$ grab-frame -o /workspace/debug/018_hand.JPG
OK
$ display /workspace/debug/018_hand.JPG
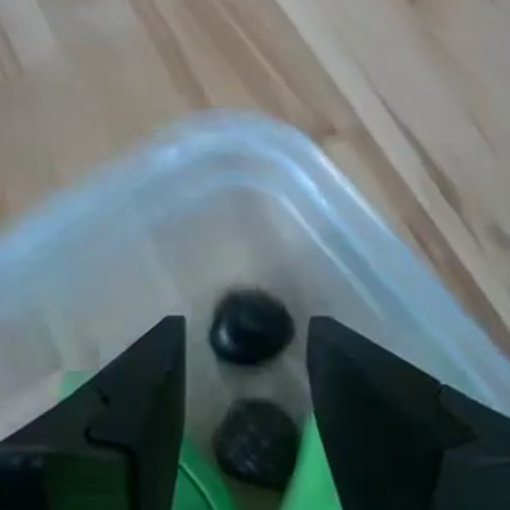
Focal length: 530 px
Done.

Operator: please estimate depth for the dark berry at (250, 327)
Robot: 16.3 centimetres
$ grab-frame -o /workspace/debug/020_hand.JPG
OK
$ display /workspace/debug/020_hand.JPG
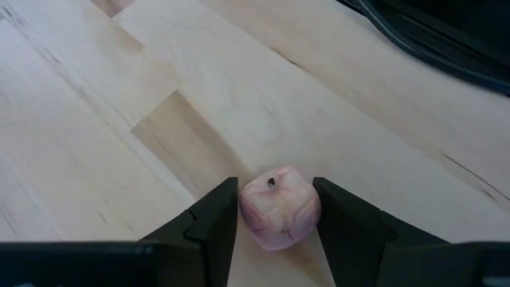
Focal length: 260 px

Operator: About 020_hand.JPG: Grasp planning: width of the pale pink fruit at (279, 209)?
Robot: 2.8 centimetres
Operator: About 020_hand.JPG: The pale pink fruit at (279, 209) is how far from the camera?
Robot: 9.1 centimetres
